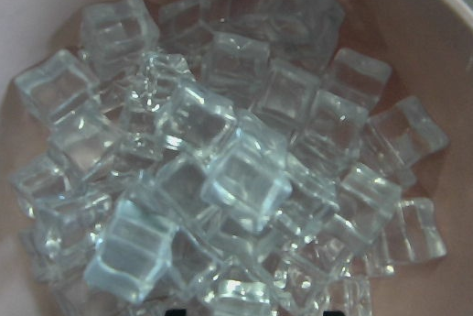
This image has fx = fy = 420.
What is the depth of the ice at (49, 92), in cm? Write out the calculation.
Real span ~ 2.7 cm
Edge pixels: (26, 106), (88, 69)
Span in the image = sqrt((88 - 26)**2 + (106 - 69)**2) = 72 px
Depth = focal length * real span / span in the image = 420 * 2.7 / 72 = 15.8 cm
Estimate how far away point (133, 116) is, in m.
0.17
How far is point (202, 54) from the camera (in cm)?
16.4
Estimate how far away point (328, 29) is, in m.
0.15
